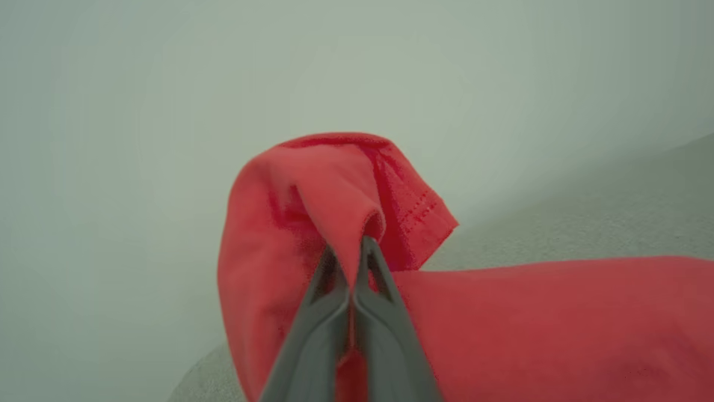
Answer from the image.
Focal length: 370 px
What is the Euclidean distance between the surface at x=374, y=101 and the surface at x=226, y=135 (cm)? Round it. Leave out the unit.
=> 15
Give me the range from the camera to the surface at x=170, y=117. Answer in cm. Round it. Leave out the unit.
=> 32
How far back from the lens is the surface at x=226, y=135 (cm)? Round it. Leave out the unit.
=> 35
